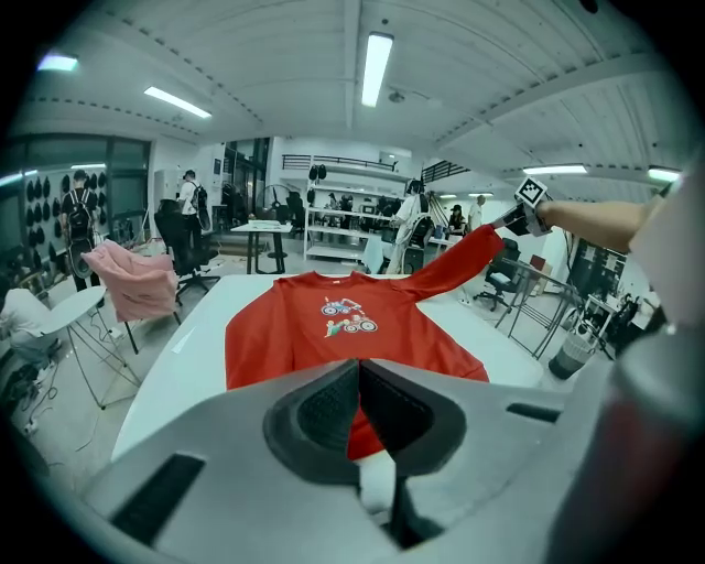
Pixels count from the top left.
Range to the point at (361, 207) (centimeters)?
310.3 cm

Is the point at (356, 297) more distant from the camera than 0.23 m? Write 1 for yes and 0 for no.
1

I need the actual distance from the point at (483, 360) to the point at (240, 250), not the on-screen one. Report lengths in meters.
4.064 m

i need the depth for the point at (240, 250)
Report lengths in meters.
3.160 m

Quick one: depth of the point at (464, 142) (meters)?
2.438 m

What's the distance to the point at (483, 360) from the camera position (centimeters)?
28.5 cm

